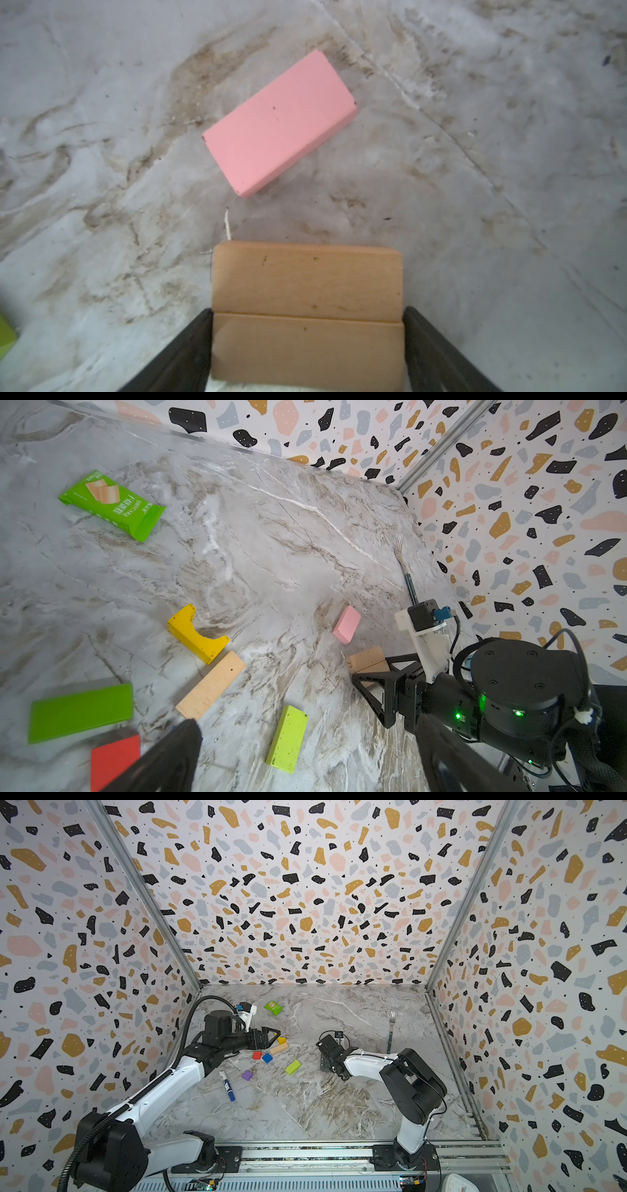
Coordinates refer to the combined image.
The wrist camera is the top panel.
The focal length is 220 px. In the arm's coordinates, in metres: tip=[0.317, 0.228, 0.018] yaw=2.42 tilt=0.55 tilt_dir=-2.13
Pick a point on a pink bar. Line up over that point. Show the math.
Pink bar: at (280, 123)
Going straight down, the gripper lands at: (306, 319)
Gap right in the image ≈ -0.009 m
Gap up in the image ≈ 0.077 m
Image right, in the arm's axes = (cos(yaw), sin(yaw)) = (cos(2.42), sin(2.42)) = (-0.751, 0.661)
Image up, in the arm's axes = (-sin(yaw), cos(yaw)) = (-0.661, -0.751)
Move = gap right × image right + gap up × image up = -0.009 × (-0.751, 0.661) + 0.077 × (-0.661, -0.751) = (-0.044, -0.064) m
New position = tip + move = (0.317, 0.228) + (-0.044, -0.064) = (0.273, 0.164) m
Length of the move = √((-0.044)² + (-0.064)²) = 0.078 m
Already lined up (within 0.02 m)? 0.078 ≥ 0.02, so no
